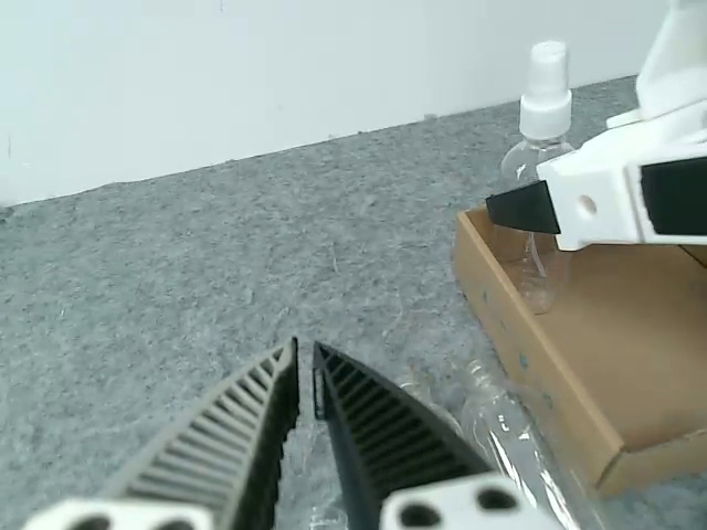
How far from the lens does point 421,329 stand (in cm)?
33.6

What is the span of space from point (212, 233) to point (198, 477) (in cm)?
36.6

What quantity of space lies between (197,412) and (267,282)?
0.29 meters

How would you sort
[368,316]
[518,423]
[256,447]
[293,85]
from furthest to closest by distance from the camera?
1. [293,85]
2. [368,316]
3. [518,423]
4. [256,447]

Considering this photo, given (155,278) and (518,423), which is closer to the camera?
(518,423)

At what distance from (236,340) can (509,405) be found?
18.0 centimetres

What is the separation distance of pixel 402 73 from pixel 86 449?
0.43m

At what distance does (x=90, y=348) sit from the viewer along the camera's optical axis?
0.35 metres

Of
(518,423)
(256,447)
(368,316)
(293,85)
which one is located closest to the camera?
(256,447)

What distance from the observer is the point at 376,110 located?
1.737ft

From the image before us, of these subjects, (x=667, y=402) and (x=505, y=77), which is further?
(x=505, y=77)

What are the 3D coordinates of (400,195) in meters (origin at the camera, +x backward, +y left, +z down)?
(-0.440, -0.043, -0.065)

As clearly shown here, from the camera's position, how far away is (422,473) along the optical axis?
84 millimetres

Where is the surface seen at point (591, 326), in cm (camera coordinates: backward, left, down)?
(-31.8, -15.2, 3.6)

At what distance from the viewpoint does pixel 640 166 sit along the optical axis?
0.548 feet

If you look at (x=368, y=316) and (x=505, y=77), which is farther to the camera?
(x=505, y=77)

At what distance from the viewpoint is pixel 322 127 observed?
0.53 m

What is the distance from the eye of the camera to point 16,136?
467 millimetres

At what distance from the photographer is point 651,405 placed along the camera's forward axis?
0.28 metres

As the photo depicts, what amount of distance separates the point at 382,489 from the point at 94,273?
0.39 meters

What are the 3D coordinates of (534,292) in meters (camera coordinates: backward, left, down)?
(-0.329, -0.120, 0.015)

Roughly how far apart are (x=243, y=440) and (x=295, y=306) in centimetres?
26.9

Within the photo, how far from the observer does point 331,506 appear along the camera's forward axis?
251mm
